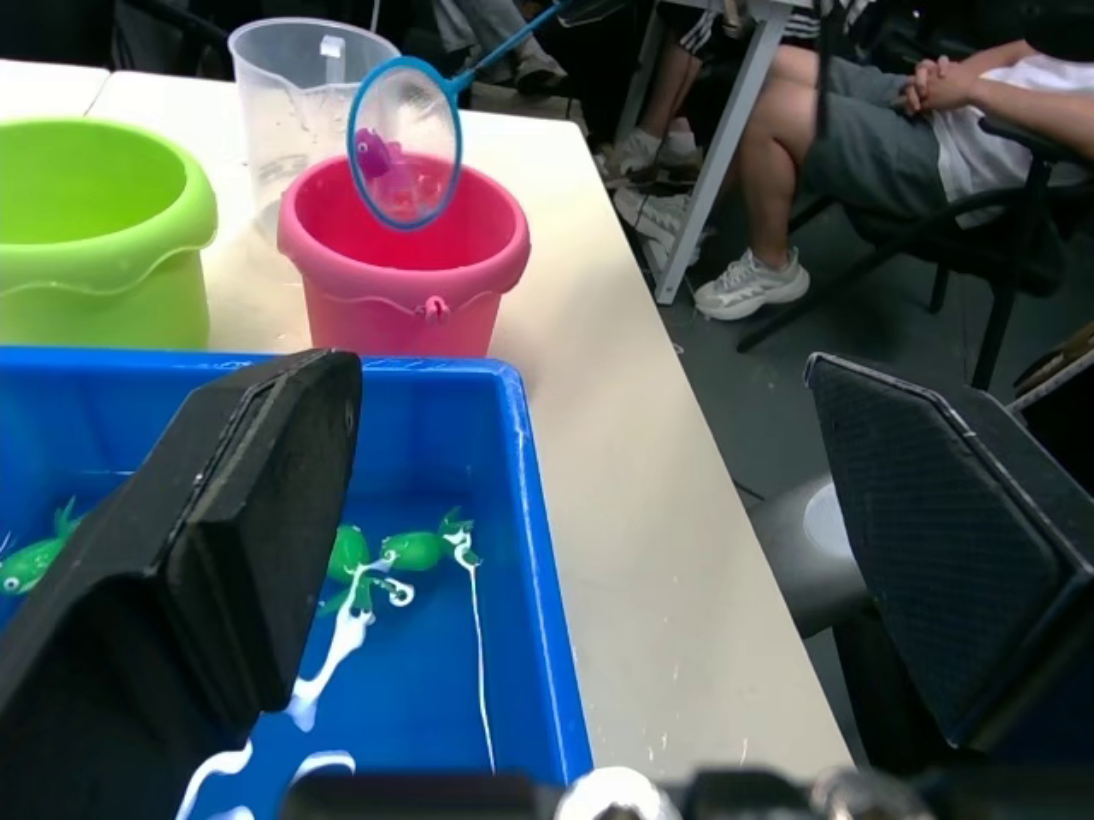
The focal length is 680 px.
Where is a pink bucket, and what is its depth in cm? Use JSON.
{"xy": [388, 291], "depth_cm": 25.4}
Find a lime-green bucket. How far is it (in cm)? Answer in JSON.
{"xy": [93, 243], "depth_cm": 24.4}
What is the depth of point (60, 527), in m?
0.25
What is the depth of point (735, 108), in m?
1.18
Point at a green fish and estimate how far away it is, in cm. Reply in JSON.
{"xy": [24, 568], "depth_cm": 22.5}
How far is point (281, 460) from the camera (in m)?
0.07
